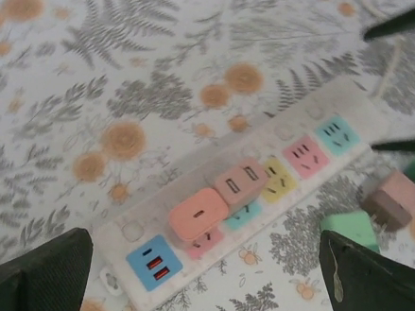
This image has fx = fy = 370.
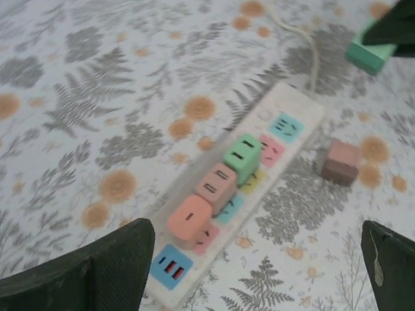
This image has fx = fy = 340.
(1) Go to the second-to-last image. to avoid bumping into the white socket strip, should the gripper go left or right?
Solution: right
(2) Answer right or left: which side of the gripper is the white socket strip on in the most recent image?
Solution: right
